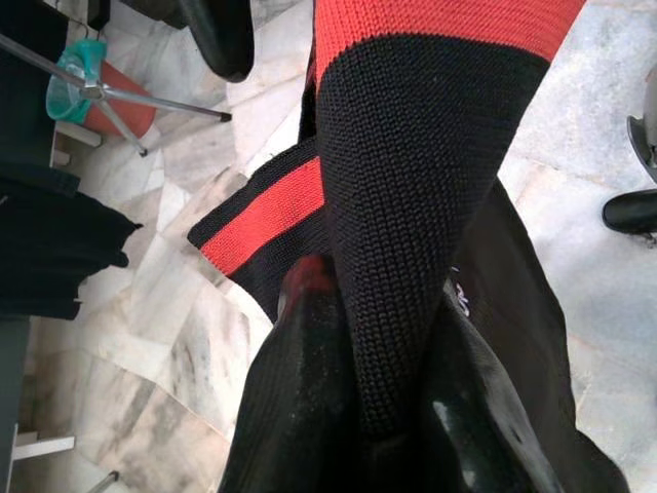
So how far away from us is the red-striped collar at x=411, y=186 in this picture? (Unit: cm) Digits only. 6
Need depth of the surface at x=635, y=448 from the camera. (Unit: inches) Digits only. 24
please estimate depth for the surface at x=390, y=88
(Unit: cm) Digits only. 6
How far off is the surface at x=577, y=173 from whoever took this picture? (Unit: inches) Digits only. 29
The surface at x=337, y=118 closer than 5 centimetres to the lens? no
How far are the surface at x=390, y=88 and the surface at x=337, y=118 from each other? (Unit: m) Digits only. 0.01
